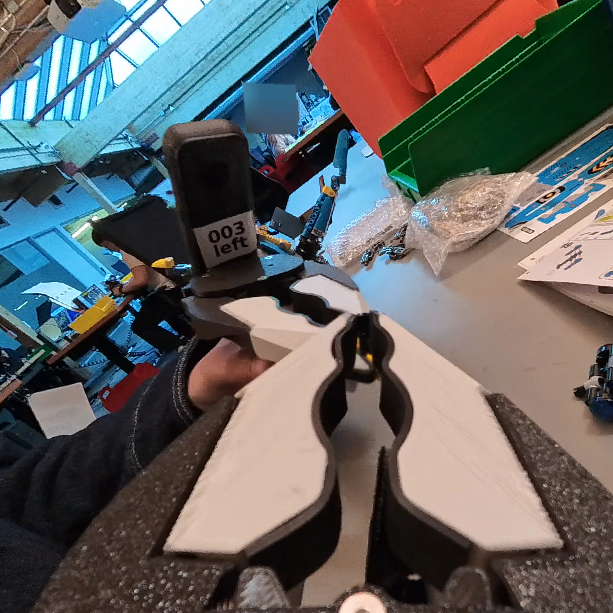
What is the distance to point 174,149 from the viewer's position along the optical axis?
240mm

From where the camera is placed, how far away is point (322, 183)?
5.191 feet

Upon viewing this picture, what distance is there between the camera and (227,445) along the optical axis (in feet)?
0.27

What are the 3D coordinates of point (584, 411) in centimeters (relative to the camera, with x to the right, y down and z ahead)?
(14.4, 5.5, 18.6)

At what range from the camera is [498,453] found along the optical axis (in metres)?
0.07

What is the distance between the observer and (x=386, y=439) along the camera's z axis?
10.53 inches

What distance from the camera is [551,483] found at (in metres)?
0.06

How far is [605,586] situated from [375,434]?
9.37 inches

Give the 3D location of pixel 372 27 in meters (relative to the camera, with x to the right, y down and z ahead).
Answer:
(0.104, -0.393, 0.640)

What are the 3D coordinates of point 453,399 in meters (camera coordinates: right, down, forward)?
(0.034, 0.022, 0.087)

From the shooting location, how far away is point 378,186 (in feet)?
3.06

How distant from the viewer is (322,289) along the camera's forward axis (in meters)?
0.23

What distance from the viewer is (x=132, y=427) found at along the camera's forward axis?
1.123 feet
